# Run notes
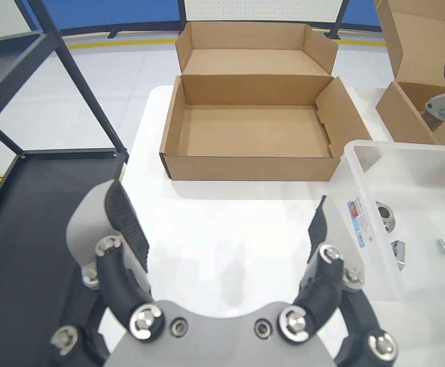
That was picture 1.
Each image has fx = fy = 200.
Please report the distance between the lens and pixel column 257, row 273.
~0.26m

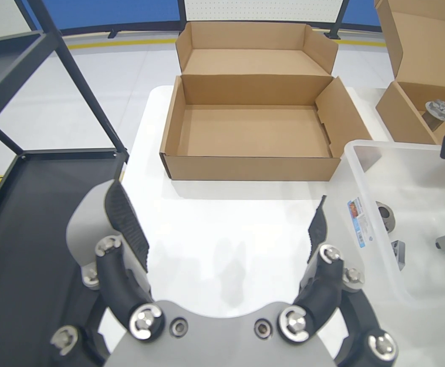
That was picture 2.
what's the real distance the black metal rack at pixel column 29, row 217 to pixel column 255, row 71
~0.67m

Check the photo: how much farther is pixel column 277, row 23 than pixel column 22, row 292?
~0.12m

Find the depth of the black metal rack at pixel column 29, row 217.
~0.49m

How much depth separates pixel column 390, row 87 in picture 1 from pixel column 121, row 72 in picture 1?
~0.90m

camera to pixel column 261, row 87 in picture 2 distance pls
~0.42m

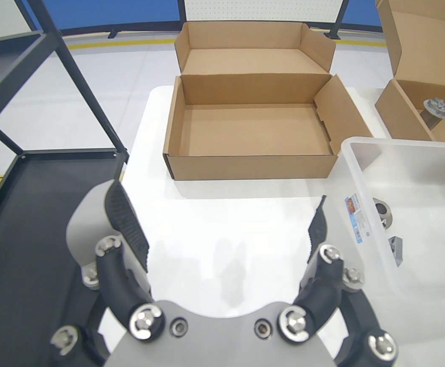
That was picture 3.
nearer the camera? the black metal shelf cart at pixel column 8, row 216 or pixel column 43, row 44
pixel column 43, row 44

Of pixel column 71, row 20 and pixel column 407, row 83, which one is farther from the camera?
pixel column 71, row 20

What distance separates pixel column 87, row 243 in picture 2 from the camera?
~0.09m

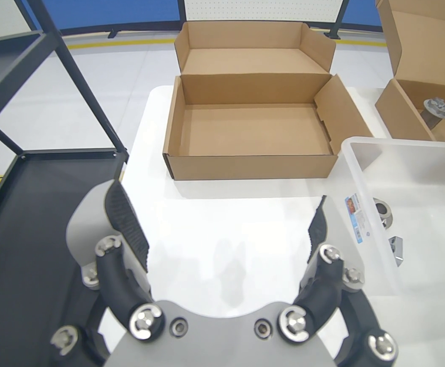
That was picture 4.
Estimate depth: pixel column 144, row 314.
~0.06m

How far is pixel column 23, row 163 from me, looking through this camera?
~0.58m

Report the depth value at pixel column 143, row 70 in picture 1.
~1.34m

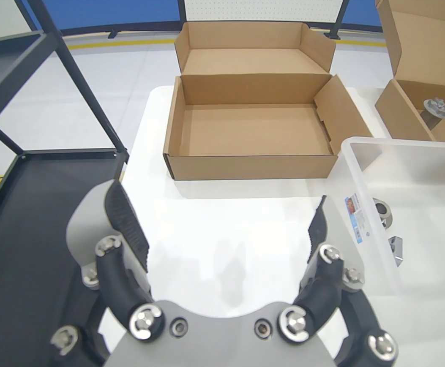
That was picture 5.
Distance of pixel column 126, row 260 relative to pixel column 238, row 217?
~0.23m

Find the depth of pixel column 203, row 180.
~0.33m

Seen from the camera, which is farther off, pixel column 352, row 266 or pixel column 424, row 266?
pixel column 424, row 266

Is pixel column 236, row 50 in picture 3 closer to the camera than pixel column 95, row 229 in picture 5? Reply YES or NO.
NO

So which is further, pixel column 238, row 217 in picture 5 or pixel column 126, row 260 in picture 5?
pixel column 238, row 217 in picture 5

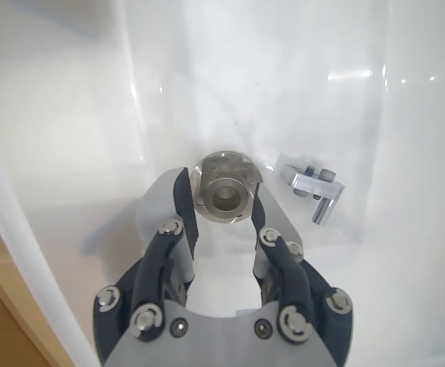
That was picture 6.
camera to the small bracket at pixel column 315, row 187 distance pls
~0.13m

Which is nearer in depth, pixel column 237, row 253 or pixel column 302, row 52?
pixel column 302, row 52

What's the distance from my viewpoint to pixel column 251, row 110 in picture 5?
~0.44m

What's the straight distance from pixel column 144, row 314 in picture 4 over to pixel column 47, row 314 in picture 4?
~0.52m

